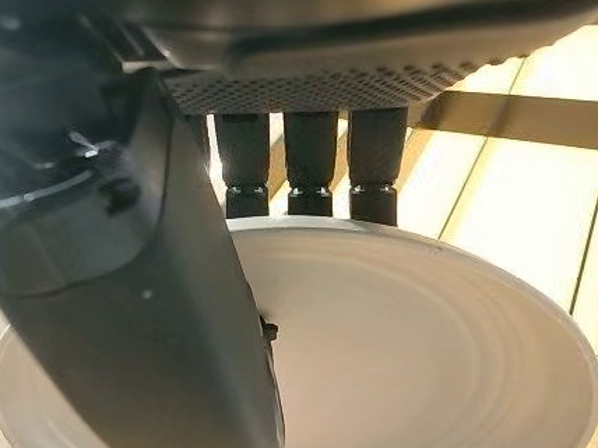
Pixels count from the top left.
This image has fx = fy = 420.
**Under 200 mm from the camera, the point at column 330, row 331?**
yes

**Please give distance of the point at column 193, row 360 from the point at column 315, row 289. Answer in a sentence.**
The point at column 193, row 360 and the point at column 315, row 289 sit about 60 mm from each other.

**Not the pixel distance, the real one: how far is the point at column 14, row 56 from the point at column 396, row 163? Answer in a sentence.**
Going straight from the point at column 14, row 56 to the point at column 396, row 163 covers 107 mm.

